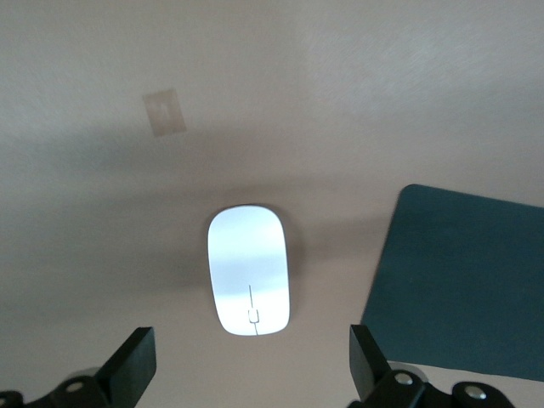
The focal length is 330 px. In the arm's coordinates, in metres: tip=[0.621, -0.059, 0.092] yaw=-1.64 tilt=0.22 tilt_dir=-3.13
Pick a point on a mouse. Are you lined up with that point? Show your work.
Mouse: at (248, 281)
Spot straight below the gripper: (258, 256)
Error right in the image ≈ -0.008 m
Error up in the image ≈ -0.020 m
Image right, in the arm's axes = (cos(yaw), sin(yaw)) = (cos(-1.64), sin(-1.64)) = (-0.069, -0.998)
Image up, in the arm's axes = (-sin(yaw), cos(yaw)) = (0.998, -0.069)
Move = error right * image right + error up * image up = -0.008 * (-0.069, -0.998) + (-0.020) * (0.998, -0.069) = (-0.019, 0.009) m
Goal = tip + move = (0.621, -0.059) + (-0.019, 0.009) = (0.602, -0.050) m
Length of the move = sqrt((-0.019)^2 + 0.009^2) = 0.021 m
Lined up (within 0.02 m)? 0.021 >= 0.02, so no
